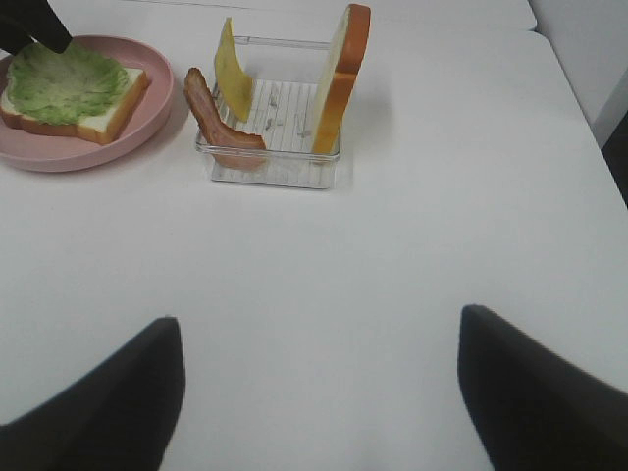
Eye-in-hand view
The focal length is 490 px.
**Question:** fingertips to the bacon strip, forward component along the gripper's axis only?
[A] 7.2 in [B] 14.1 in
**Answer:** B

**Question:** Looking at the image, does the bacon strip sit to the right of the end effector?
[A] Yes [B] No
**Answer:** B

